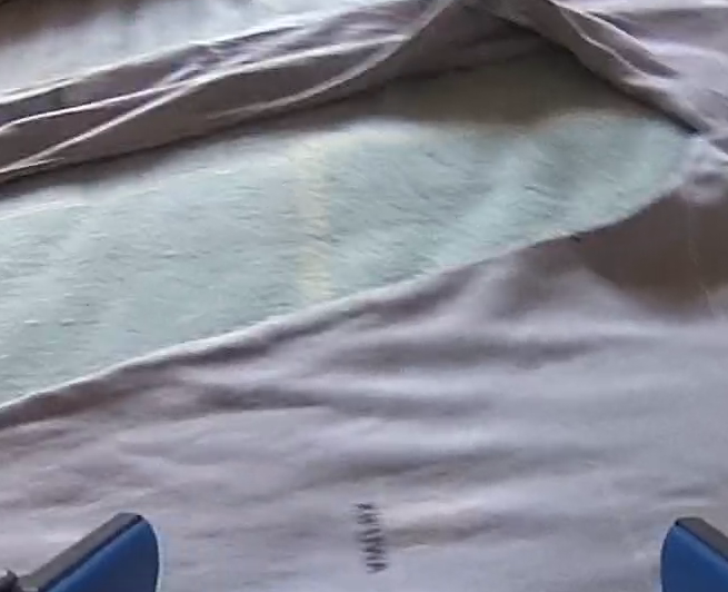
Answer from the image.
The distance from the camera to the pale green bedsheet at pixel <88, 294> comes out to 260 millimeters.
Pixel <359, 518> and pixel <16, 244> differ in depth, and the closer of them is pixel <359, 518>.
Looking through the camera, pixel <454, 262> is about 254 millimeters away.
